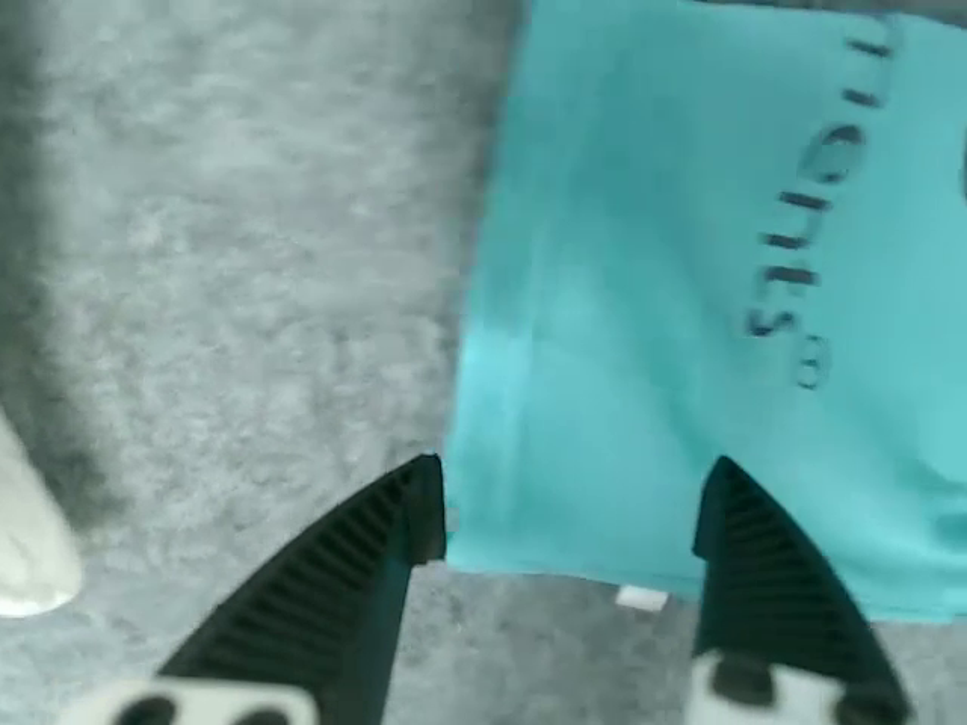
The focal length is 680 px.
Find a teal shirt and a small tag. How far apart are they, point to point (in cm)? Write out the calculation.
Teal shirt: at (680, 272), depth: about 15.6 cm
Small tag: at (642, 600), depth: about 20.4 cm
Offset in the image plane: about 9.1 cm
Depth offset = 20.4 - 15.6 = 4.8 cm
Straight-line distance = sqrt(offset in the image plane^2 + depth offset^2) = sqrt(9.1^2 + 4.8^2) = 10.3 cm
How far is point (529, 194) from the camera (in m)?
0.150
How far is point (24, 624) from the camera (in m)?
0.203
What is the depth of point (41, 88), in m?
0.140
